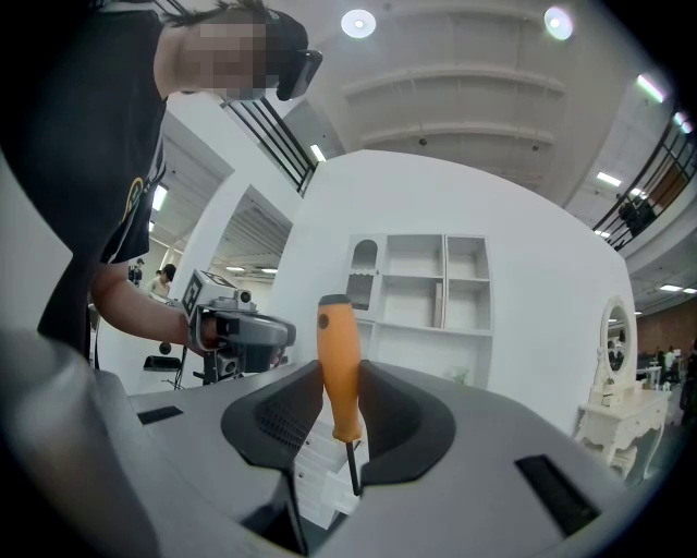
Operator: What's the depth of the screwdriver at (x=338, y=359) in this frame?
Robot: Roughly 99 mm.
Operator: Could you estimate how far the spot at pixel (x=273, y=335) is from the camera?
Robot: Roughly 170 mm.
Operator: Distance from camera to the spot at pixel (x=462, y=247): does it exceed 500 mm?
Robot: Yes.
Operator: Estimate the camera's range to the spot at pixel (x=454, y=203).
Robot: Roughly 1326 mm.
